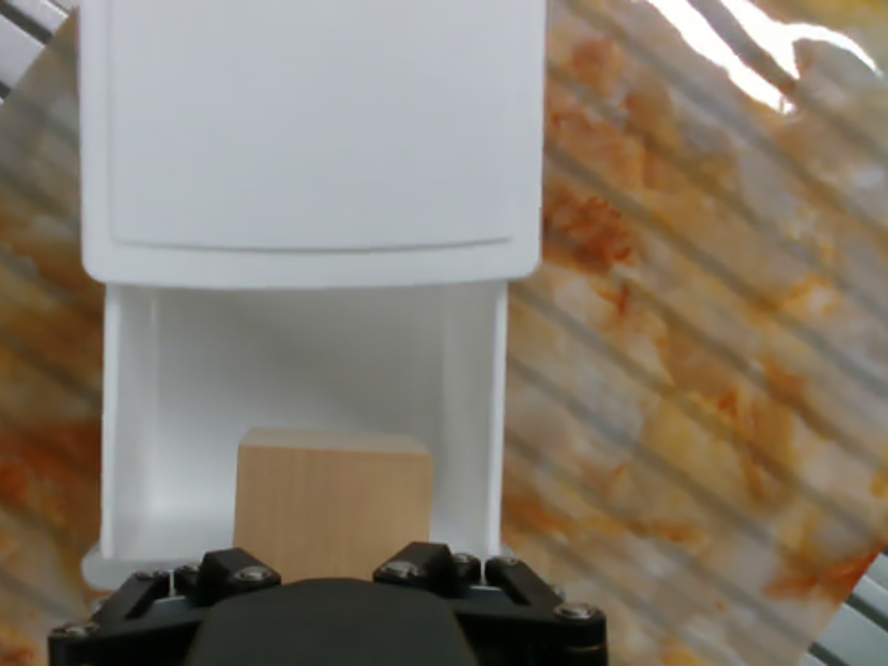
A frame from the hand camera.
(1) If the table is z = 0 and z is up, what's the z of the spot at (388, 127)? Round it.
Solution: 20 cm
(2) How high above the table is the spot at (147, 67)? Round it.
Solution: 20 cm
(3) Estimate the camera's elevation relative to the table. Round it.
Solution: 51 cm
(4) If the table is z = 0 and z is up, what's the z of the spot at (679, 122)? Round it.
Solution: 0 cm
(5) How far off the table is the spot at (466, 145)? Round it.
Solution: 20 cm
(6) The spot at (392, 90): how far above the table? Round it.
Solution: 20 cm
